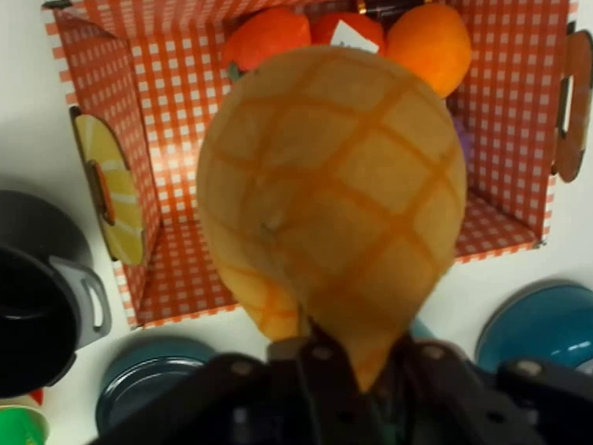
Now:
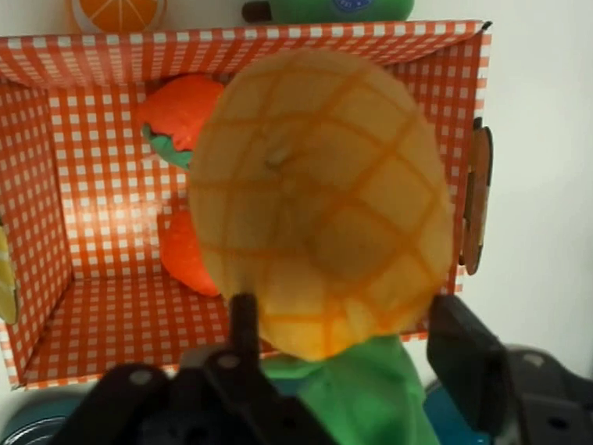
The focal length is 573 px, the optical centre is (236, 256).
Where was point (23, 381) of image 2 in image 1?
[140, 321]
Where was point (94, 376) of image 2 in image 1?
[205, 314]
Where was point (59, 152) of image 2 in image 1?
[145, 101]
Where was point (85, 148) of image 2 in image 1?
[169, 95]
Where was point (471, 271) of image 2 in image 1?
[569, 178]
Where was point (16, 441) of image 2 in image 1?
[120, 384]
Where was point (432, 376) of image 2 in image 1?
[508, 294]
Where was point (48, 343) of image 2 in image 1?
[155, 286]
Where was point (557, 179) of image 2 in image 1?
out of view
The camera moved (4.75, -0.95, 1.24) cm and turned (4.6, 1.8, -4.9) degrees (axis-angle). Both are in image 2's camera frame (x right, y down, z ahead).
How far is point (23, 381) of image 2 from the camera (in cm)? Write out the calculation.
Same point in image 1: (140, 321)
Lens distortion: small
Without the rotation = (140, 321) rotated by (-4.6, -1.8, 4.9) degrees = (113, 359)
Disparity in x = 113 − 23 = 90 px
Pixels from centre = 113 − 236 = -123 px
Depth = (focal length × move right − pixels from centre × move ahead) / disparity = (573 × 4.75 − (-123) × 1.24) / 90 = (2721.75 − (-152.52)) / 90 = 2874.27 / 90 = 31.9 cm
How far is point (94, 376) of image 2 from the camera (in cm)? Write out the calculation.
Same point in image 1: (205, 314)
Lens distortion: small
Without the rotation = (205, 314) rotated by (-4.6, -1.8, 4.9) degrees = (180, 357)
Disparity in x = 180 − 94 = 86 px
Pixels from centre = 180 − 236 = -56 px
Depth = (focal length × move right − pixels from centre × move ahead) / disparity = (573 × 4.75 − (-56) × 1.24) / 86 = (2721.75 − (-69.44)) / 86 = 2791.19 / 86 = 32.5 cm
